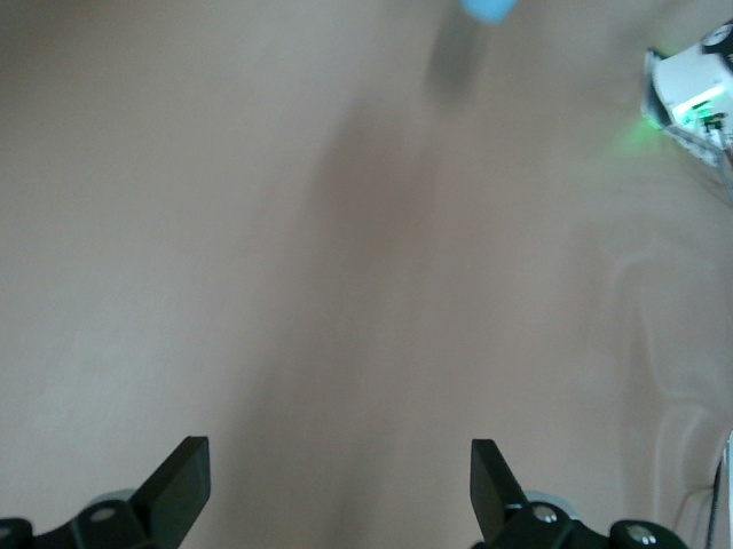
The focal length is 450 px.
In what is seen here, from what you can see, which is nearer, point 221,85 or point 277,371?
point 277,371

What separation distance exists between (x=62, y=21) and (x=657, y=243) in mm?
894

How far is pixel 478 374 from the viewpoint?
551 millimetres

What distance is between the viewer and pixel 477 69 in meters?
0.69

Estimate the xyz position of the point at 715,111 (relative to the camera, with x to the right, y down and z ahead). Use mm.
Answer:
(655, -319, 836)

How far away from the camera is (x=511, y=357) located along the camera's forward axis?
0.58 m

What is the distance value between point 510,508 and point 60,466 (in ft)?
1.33

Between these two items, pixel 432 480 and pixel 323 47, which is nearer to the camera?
pixel 432 480

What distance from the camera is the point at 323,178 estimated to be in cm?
53.5

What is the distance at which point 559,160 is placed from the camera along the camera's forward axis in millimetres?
711

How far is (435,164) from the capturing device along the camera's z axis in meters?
0.61

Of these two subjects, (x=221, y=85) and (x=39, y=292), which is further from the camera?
(x=221, y=85)

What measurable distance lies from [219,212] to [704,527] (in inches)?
31.00

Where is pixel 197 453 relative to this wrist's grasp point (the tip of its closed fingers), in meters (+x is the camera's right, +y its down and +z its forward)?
(-0.044, -0.007, -0.025)

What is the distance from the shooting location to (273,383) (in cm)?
45.4

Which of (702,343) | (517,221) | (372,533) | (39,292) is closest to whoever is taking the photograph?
(39,292)

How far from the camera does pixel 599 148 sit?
76.0 cm

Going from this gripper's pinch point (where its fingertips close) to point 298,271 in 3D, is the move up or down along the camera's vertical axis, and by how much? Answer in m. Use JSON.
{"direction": "up", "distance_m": 0.071}

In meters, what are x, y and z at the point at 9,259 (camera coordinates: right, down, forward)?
(-0.321, -0.018, 0.392)

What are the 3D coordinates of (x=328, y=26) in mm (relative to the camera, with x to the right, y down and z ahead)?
(-57, -342, 596)

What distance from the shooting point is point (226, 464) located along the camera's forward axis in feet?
1.37

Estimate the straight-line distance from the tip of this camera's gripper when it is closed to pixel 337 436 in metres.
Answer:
0.32

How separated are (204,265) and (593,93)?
740 mm

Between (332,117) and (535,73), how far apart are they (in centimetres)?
39.9

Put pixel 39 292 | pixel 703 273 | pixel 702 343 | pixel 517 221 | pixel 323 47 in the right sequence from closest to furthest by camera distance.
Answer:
pixel 39 292, pixel 323 47, pixel 517 221, pixel 702 343, pixel 703 273

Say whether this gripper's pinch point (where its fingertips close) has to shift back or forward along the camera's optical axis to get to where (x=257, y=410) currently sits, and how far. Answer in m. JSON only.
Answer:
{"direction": "forward", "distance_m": 0.277}

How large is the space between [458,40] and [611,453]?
0.65 metres
